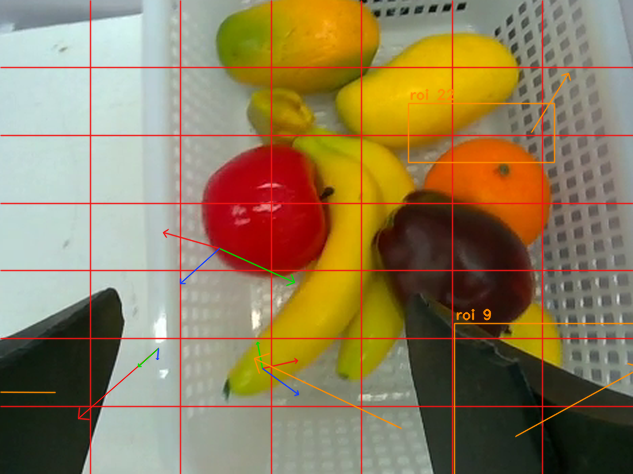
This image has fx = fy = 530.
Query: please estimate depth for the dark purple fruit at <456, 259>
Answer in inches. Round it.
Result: 10 in
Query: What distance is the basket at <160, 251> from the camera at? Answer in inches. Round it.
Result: 11 in
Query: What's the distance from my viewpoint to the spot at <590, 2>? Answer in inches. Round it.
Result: 12 in
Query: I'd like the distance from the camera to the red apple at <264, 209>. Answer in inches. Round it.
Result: 12 in
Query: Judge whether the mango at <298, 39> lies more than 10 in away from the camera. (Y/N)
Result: Y
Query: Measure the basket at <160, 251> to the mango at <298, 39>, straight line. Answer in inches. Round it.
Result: 6 in
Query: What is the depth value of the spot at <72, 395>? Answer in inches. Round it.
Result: 4 in
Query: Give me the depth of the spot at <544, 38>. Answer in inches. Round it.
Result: 14 in
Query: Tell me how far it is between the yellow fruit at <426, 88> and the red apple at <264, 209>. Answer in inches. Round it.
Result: 5 in
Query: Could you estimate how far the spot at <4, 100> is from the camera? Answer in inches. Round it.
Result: 16 in
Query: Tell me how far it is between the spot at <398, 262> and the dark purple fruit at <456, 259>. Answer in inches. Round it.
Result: 1 in
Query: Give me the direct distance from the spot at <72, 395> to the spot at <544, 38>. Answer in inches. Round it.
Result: 14 in
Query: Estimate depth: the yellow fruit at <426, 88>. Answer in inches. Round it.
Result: 14 in
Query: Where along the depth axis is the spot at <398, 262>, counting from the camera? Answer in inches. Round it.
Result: 11 in
